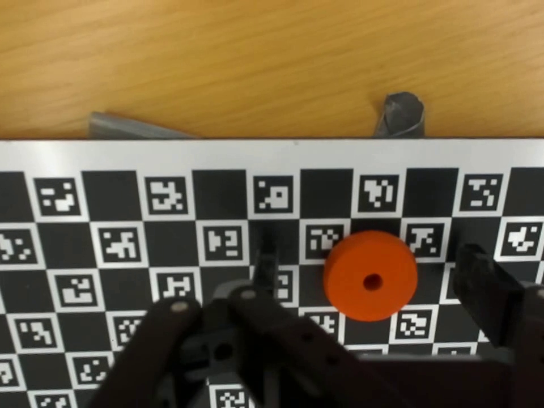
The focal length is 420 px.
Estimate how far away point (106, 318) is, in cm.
17.3
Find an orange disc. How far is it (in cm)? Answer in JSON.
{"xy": [369, 275], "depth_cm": 16.6}
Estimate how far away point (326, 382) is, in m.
0.080
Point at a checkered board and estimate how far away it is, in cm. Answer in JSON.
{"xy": [84, 228], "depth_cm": 16.0}
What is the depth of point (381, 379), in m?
0.078
